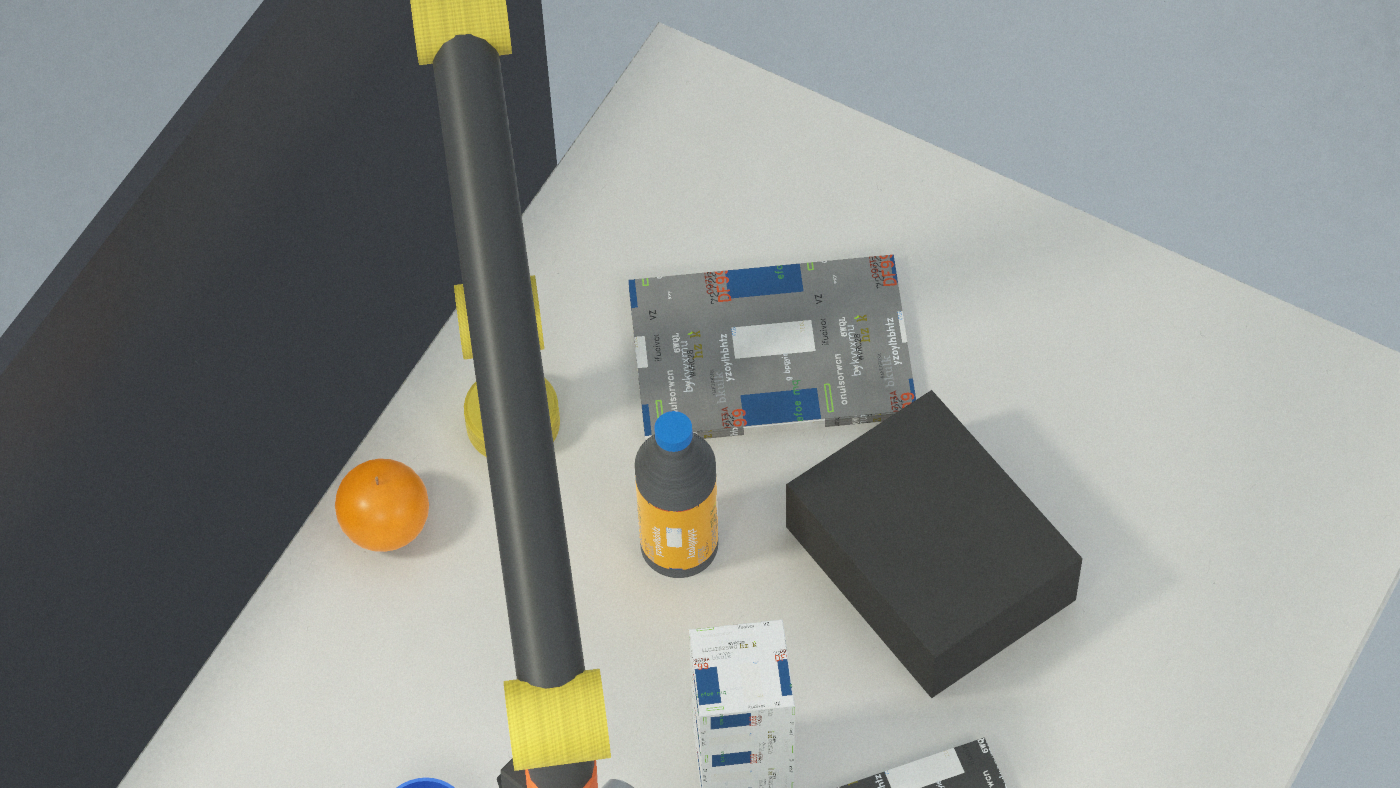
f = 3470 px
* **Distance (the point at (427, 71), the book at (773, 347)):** 0.42 metres
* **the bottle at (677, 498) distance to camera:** 2.80 metres
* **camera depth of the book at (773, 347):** 3.01 metres
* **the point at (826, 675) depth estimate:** 2.86 metres
